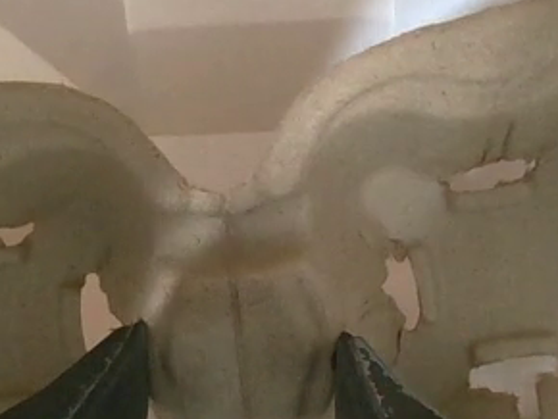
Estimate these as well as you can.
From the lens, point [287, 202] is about 12.4 centimetres away.
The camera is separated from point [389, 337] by 15.9 centimetres.
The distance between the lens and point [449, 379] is 16.1 centimetres.
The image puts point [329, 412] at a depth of 14.6 centimetres.
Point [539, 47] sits 12.4 centimetres from the camera.
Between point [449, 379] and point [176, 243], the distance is 7.1 centimetres.
